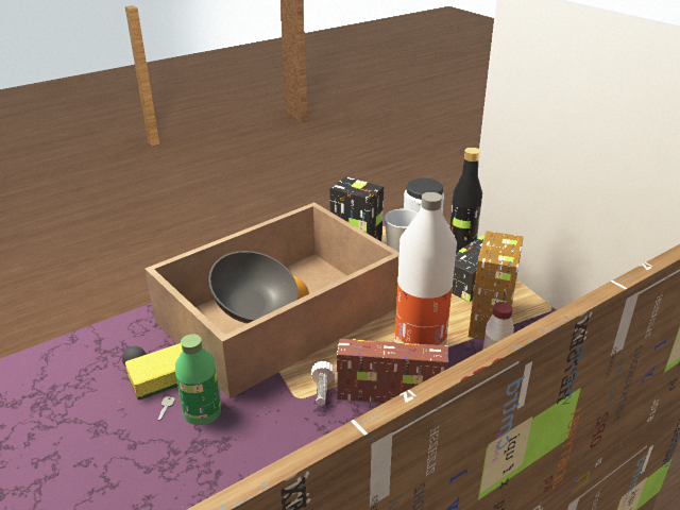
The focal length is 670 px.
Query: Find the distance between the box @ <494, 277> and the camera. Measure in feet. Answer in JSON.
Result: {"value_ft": 3.7}
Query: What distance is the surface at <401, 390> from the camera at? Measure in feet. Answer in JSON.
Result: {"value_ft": 3.5}
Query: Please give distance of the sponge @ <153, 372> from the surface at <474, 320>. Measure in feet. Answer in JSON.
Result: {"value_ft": 1.8}
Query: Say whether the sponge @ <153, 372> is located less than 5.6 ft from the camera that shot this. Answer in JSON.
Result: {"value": true}
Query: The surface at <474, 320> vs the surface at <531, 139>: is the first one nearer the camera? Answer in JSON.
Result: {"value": true}
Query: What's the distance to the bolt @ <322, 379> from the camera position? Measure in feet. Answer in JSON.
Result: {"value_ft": 3.6}
